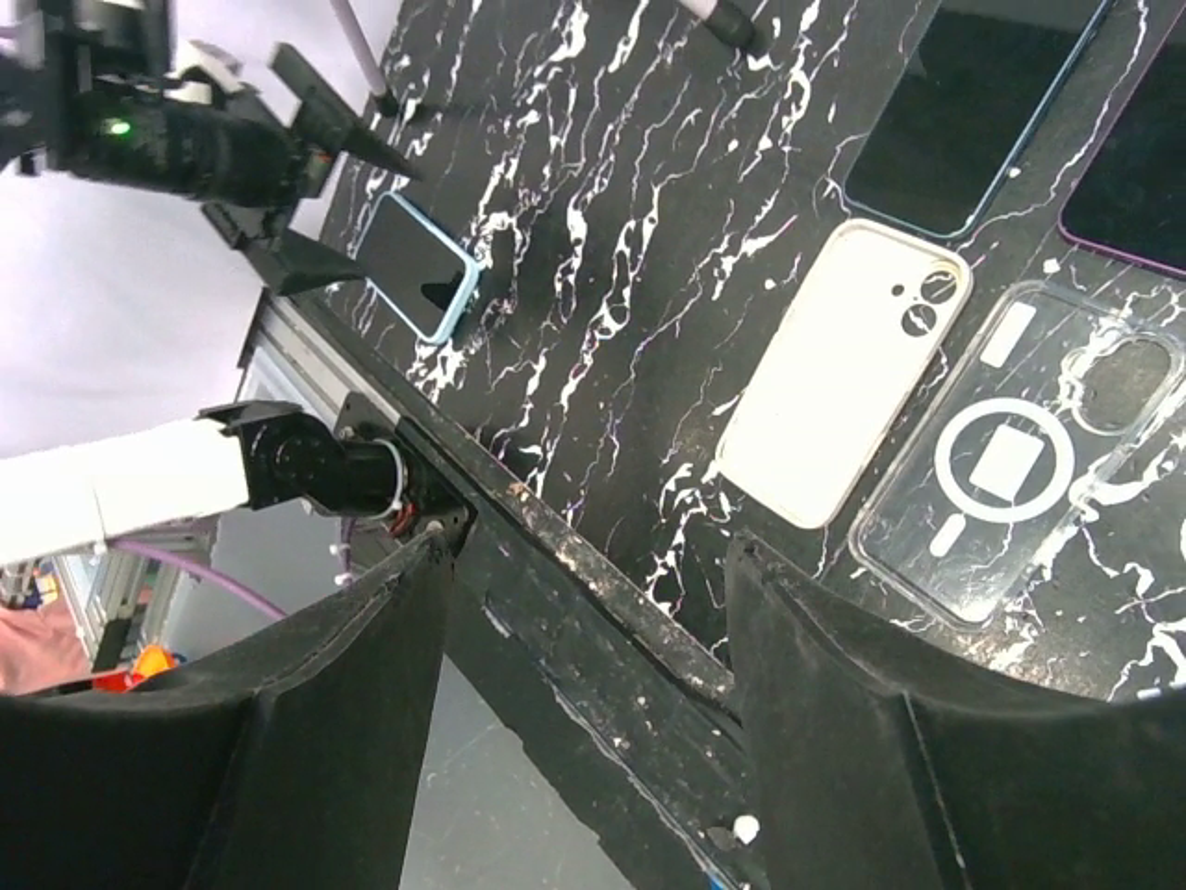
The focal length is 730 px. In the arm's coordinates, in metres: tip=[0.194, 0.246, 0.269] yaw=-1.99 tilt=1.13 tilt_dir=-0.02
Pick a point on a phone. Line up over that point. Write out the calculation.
Phone: at (990, 63)
Where the gripper would land: (929, 546)
Gap right in the image ≈ 0.041 m
Gap up in the image ≈ 0.226 m
Image right, in the arm's axes = (cos(yaw), sin(yaw)) = (cos(-1.99), sin(-1.99)) = (-0.407, -0.913)
Image up, in the arm's axes = (-sin(yaw), cos(yaw)) = (0.913, -0.407)
Move = gap right × image right + gap up × image up = 0.041 × (-0.407, -0.913) + 0.226 × (0.913, -0.407) = (0.190, -0.129) m
Target = tip + move = (0.194, 0.246) + (0.190, -0.129) = (0.384, 0.117) m
Length of the move = √(0.190² + (-0.129)²) = 0.230 m
Lined up before the move (within 0.02 m)? 0.230 ≥ 0.02, so no
